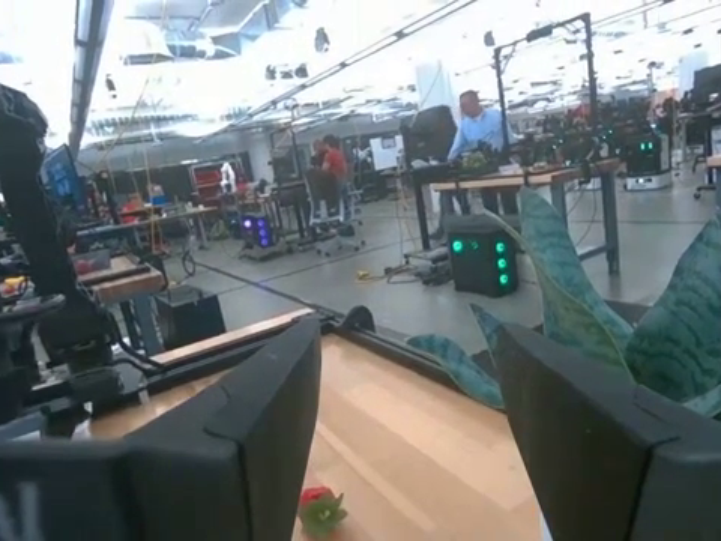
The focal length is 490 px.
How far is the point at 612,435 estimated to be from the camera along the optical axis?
0.065 metres

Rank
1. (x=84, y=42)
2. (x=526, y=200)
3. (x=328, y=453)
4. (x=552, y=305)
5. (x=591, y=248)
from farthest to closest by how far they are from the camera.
(x=84, y=42) → (x=591, y=248) → (x=328, y=453) → (x=526, y=200) → (x=552, y=305)

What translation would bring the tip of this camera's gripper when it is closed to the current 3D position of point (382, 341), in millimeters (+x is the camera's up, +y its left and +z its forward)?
(-89, -22, 629)

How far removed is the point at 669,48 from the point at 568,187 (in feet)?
5.494

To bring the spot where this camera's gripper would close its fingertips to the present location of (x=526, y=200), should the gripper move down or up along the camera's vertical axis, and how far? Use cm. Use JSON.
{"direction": "up", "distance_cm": 5.9}

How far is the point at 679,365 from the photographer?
21.7cm

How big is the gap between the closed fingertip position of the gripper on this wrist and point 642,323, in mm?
174

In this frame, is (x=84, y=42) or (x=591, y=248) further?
(x=84, y=42)

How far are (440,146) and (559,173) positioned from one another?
1.221 m

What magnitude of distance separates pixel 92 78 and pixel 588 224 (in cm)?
447.7

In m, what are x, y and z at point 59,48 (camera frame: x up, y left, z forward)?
(1.994, 2.712, 4.358)

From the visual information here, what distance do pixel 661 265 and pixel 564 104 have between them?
1.760m

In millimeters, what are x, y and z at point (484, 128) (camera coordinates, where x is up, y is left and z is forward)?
(1209, -1056, 4147)

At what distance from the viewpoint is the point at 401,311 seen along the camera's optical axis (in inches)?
144.75

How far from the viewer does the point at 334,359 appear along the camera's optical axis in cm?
73.7

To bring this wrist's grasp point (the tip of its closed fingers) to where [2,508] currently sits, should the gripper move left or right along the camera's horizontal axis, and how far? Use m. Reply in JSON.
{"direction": "left", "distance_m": 0.037}

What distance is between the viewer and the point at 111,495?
0.035m

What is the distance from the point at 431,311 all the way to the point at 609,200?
156.9 centimetres

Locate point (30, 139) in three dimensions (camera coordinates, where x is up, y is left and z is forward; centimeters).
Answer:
(15.2, 38.0, 56.0)

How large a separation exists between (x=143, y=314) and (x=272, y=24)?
13.138 ft

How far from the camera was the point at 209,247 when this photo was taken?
530.4 cm

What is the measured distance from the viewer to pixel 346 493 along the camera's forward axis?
1.402 feet

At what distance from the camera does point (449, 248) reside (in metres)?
3.889

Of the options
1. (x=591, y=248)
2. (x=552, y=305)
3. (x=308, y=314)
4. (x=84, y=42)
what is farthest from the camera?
(x=84, y=42)

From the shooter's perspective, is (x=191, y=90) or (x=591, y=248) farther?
(x=191, y=90)

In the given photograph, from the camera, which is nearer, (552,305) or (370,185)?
(552,305)

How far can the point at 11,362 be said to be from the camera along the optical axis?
13.48 inches
